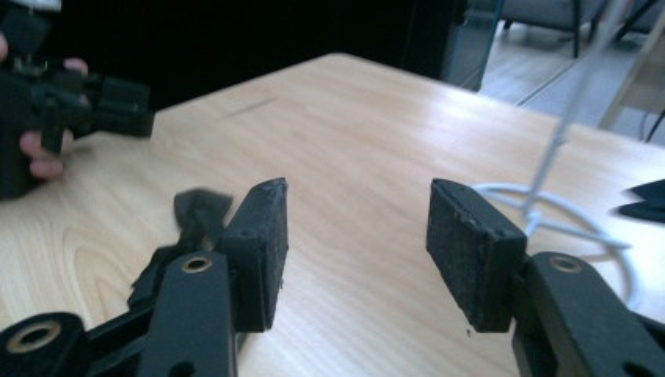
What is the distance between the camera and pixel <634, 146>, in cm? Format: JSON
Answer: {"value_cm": 35.6}
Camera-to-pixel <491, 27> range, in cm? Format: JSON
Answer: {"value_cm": 165.5}
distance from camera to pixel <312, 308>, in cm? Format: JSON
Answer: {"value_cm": 21.0}
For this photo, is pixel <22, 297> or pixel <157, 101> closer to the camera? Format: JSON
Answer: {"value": "pixel <22, 297>"}
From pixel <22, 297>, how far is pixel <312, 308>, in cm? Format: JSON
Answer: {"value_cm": 18.5}
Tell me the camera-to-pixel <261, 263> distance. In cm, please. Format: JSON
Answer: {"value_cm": 7.1}
